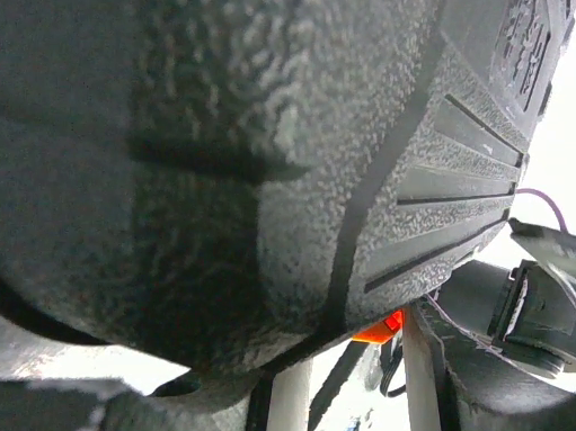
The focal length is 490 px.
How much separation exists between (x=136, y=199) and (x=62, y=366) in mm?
78

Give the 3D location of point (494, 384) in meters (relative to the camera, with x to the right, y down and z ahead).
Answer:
(0.031, 0.025, 0.068)

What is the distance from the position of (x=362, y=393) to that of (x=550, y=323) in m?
0.152

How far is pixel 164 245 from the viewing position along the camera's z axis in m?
0.058

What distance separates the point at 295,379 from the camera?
0.091 meters

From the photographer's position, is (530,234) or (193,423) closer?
(193,423)

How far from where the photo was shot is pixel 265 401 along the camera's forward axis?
6.7 centimetres

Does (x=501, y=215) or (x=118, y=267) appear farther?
(x=501, y=215)

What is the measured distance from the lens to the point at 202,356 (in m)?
0.067

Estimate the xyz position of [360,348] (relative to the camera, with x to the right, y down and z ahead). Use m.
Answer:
(0.048, 0.088, 0.316)

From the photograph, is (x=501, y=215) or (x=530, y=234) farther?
(x=501, y=215)

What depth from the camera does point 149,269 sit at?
2.33 inches

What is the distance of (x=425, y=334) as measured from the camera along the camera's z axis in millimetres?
94

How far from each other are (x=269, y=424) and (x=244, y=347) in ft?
0.037

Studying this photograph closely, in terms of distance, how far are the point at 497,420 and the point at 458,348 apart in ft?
0.162

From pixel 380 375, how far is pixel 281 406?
335 millimetres

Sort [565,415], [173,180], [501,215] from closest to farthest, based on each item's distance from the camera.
[565,415], [173,180], [501,215]

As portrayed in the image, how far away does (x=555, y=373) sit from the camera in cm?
34.3

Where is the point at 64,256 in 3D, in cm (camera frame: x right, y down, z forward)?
(-2.7, 0.5, 6.4)

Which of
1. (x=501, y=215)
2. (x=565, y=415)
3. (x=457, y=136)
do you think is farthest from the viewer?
(x=501, y=215)

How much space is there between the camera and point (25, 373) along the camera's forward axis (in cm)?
10.8

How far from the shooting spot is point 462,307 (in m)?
0.390
